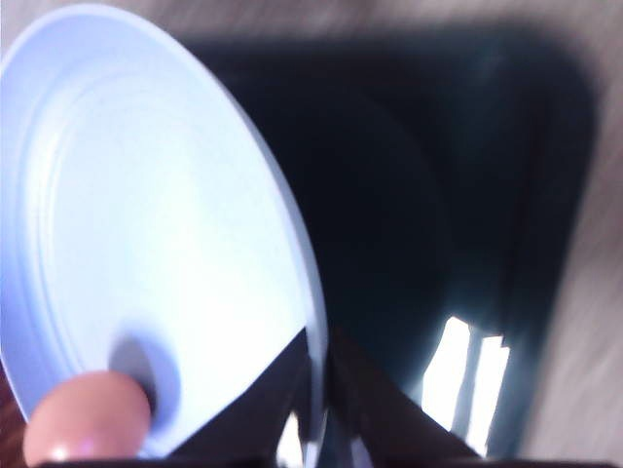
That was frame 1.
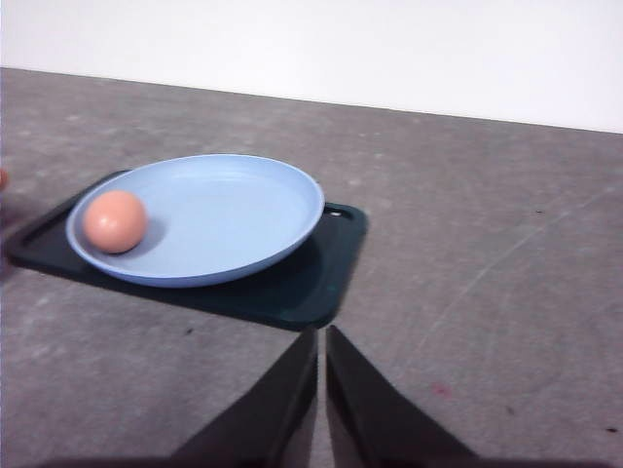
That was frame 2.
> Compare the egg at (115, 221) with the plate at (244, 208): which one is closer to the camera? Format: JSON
{"result": "egg"}
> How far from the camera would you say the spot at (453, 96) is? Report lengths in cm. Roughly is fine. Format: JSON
{"result_cm": 69}
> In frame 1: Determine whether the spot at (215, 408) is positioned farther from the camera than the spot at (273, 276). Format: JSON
{"result": true}
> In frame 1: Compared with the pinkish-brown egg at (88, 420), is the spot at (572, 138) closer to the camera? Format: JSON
{"result": true}
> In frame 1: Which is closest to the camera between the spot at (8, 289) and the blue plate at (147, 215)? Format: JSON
{"result": "blue plate at (147, 215)"}
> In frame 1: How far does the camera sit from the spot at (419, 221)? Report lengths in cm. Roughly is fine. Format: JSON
{"result_cm": 14}
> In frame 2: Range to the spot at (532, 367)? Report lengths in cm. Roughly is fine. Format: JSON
{"result_cm": 27}
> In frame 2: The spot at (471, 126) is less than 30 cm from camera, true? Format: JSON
{"result": false}
